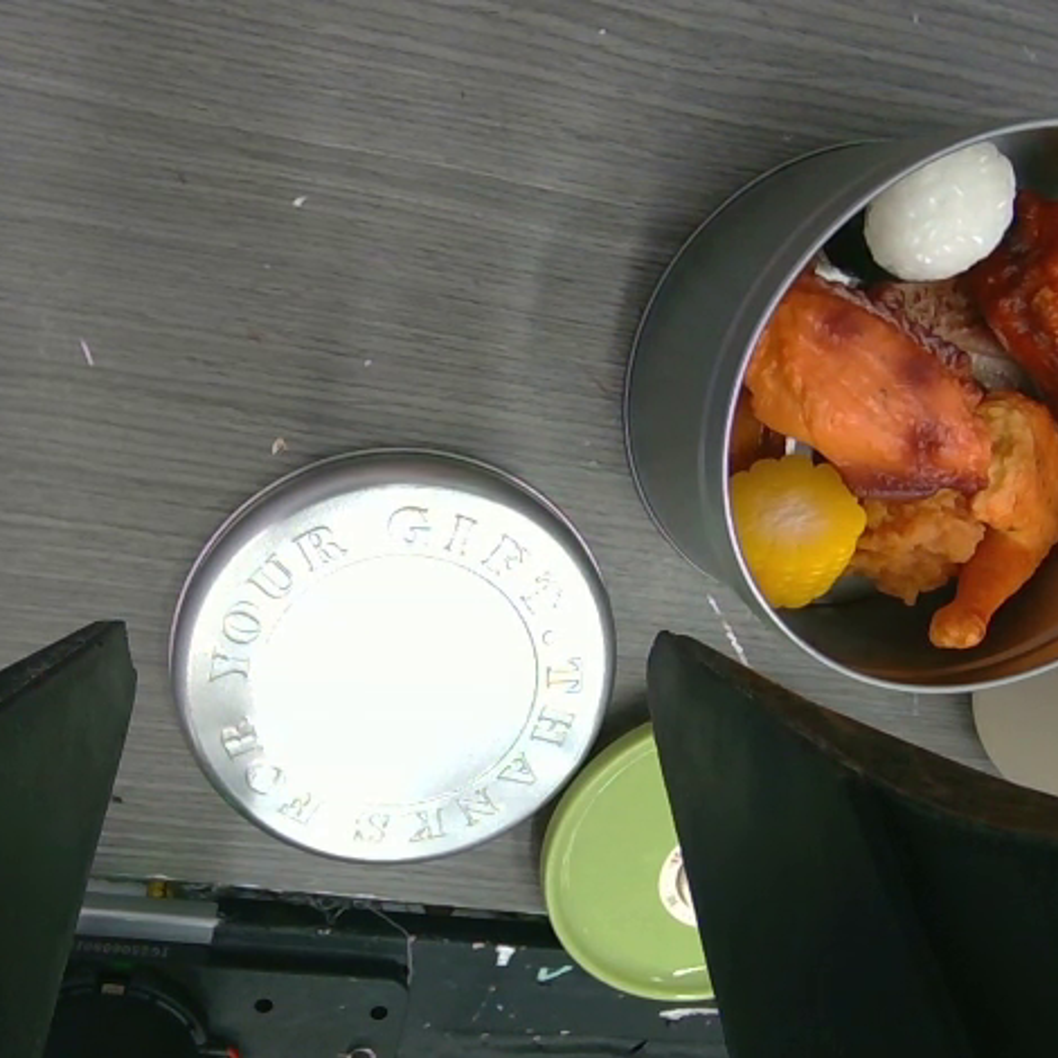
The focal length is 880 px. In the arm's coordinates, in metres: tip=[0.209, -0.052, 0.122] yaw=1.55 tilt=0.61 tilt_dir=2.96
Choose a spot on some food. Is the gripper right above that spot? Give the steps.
Food: pixel (944, 214)
Going straight down, the gripper lands at: (352, 508)
Error right in the image ≈ 0.130 m
Error up in the image ≈ 0.077 m
Image right, in the arm's axes = (cos(yaw), sin(yaw)) = (cos(1.55), sin(1.55)) = (0.021, 1.000)
Image up, in the arm's axes = (-sin(yaw), cos(yaw)) = (-1.000, 0.021)
Move = error right × image right + error up × image up = 0.130 × (0.021, 1.000) + 0.077 × (-1.000, 0.021) = (-0.074, 0.132) m
Target = tip + move = (0.209, -0.052) + (-0.074, 0.132) = (0.135, 0.080) m
Length of the move = √((-0.074)² + 0.132²) = 0.151 m
Lined up (within 0.02 m)? 0.151 ≥ 0.02, so no
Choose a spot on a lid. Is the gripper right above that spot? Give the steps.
Lid: pixel (392, 651)
Going straight down, the gripper lands at: (352, 508)
Error right in the image ≈ 0.012 m
Error up in the image ≈ -0.043 m
Image right, in the arm's axes = (cos(yaw), sin(yaw)) = (cos(1.55), sin(1.55)) = (0.021, 1.000)
Image up, in the arm's axes = (-sin(yaw), cos(yaw)) = (-1.000, 0.021)
Move = error right × image right + error up × image up = 0.012 × (0.021, 1.000) + (-0.043) × (-1.000, 0.021) = (0.043, 0.011) m
Target = tip + move = (0.209, -0.052) + (0.043, 0.011) = (0.252, -0.041) m
Length of the move = √(0.043² + 0.011²) = 0.044 m
Lined up (within 0.02 m)? 0.044 ≥ 0.02, so no
